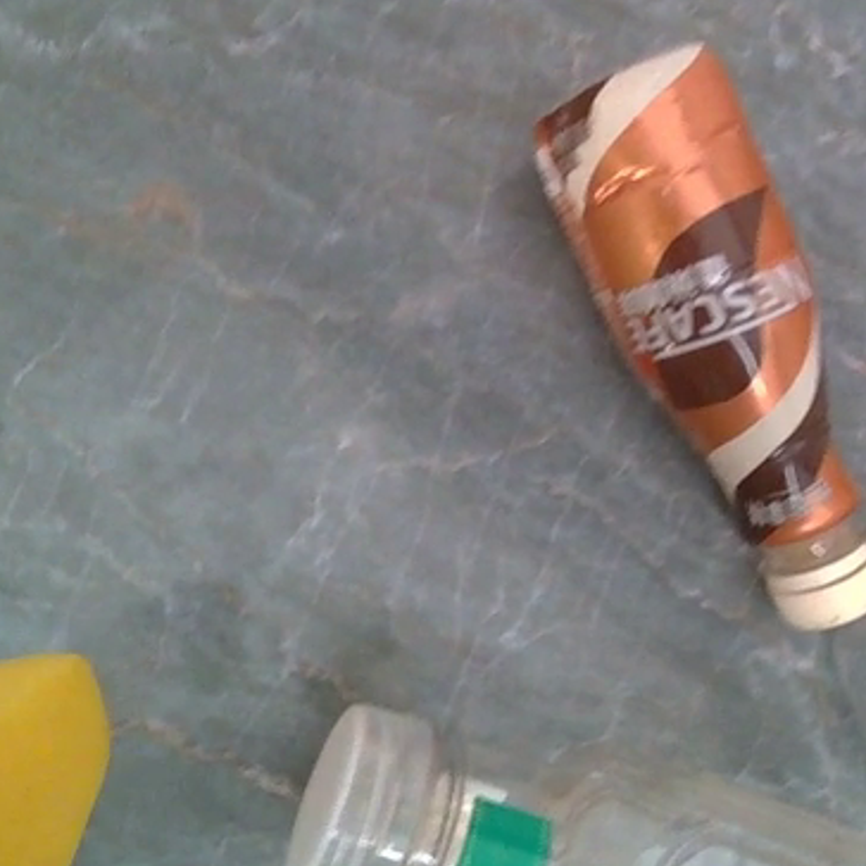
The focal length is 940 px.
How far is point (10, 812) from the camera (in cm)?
8.0
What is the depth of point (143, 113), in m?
0.255
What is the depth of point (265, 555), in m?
0.237
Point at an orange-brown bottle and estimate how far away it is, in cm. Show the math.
Location: (657, 186)
Endpoints: (613, 76), (842, 625)
Size in pixels = √((842 − 613)² + (625 − 76)²) = 595 px
True size ≈ 16.3 cm
Distance = focal length × true size ÷ size in pixels = 940 × 16.3 ÷ 595 = 25.8 cm
